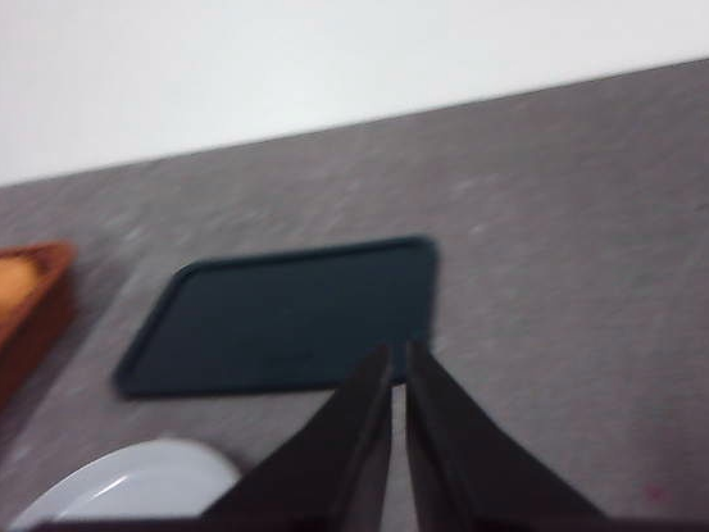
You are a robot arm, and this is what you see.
The fingertips will meet the white plate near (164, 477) after a gripper-frame move of 154 mm left, 225 mm down and 194 mm forward.
